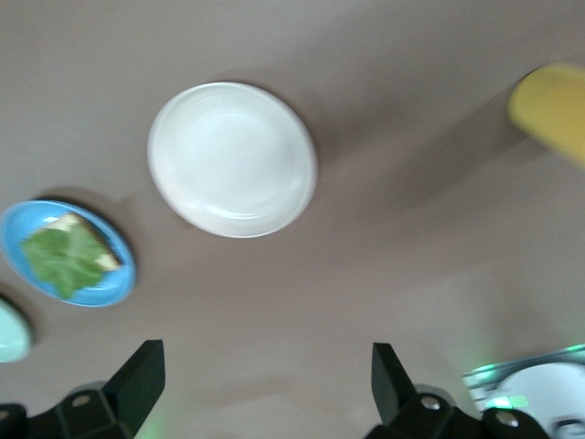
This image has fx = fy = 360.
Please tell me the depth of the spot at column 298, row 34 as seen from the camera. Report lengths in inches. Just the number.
14.4

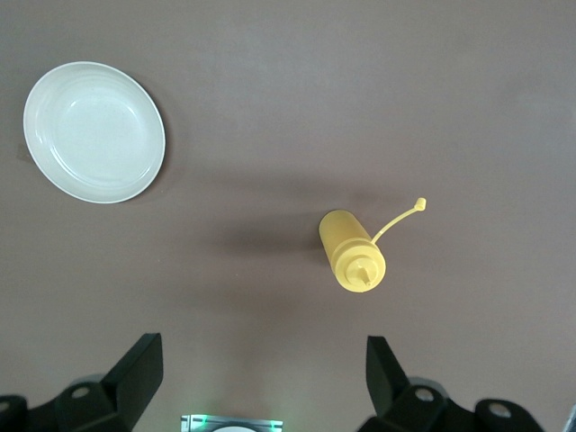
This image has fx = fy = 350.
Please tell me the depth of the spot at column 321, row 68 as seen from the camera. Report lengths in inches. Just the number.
19.9

